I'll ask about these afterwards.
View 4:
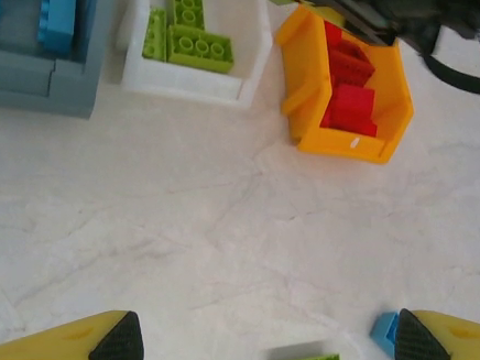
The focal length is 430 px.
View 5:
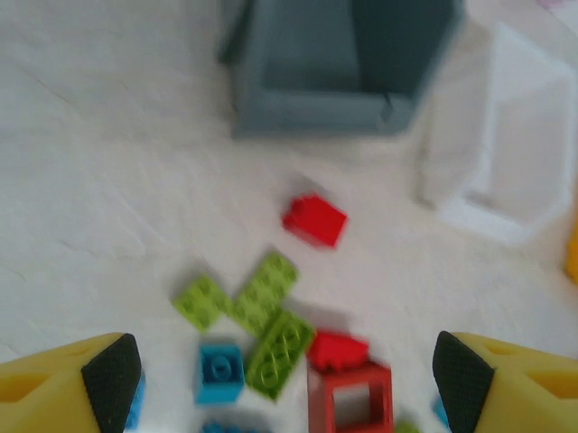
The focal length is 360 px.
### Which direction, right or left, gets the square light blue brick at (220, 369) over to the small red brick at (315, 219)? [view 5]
Right

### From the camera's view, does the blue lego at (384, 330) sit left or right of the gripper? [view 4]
Right

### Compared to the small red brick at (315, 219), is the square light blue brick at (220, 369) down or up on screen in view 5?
Down

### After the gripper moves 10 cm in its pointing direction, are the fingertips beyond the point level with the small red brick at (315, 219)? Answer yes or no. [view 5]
No

